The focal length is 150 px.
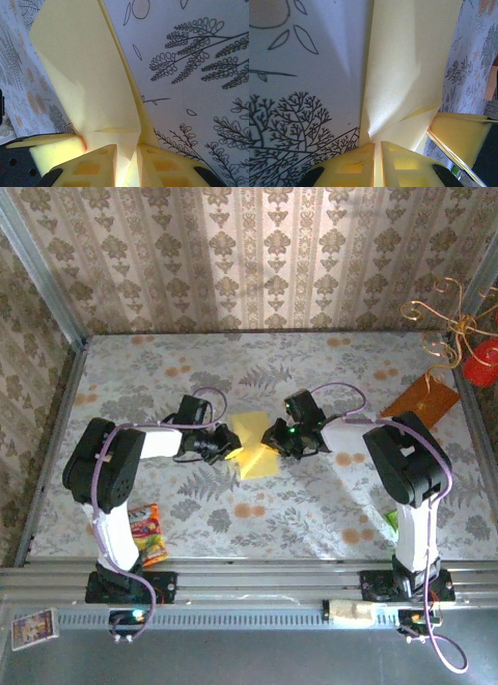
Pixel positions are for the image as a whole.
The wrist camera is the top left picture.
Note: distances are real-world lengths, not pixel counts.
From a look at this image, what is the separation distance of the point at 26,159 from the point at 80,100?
0.188 ft

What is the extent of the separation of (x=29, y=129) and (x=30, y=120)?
0.05 m

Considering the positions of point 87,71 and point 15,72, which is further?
point 15,72

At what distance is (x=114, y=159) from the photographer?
0.07 metres

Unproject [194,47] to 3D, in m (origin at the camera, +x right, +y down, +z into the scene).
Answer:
(0.025, -0.017, 0.054)

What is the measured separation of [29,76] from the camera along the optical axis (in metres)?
0.20

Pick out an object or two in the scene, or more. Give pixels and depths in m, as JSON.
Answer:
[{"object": "sheet", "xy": [85, 70], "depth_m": 0.105}]

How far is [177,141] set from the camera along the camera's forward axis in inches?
2.85

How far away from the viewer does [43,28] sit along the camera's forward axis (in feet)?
0.42

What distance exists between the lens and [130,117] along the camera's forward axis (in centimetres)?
8.9

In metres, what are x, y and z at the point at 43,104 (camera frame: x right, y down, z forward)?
(-0.106, 0.014, 0.195)

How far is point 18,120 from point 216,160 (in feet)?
1.47

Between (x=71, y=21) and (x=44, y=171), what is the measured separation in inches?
4.23

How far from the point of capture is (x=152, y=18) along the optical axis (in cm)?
6.2

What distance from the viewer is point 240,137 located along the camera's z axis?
0.05 metres

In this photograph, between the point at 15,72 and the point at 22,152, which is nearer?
the point at 22,152

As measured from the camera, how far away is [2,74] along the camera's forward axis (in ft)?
1.08

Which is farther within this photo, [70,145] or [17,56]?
[17,56]
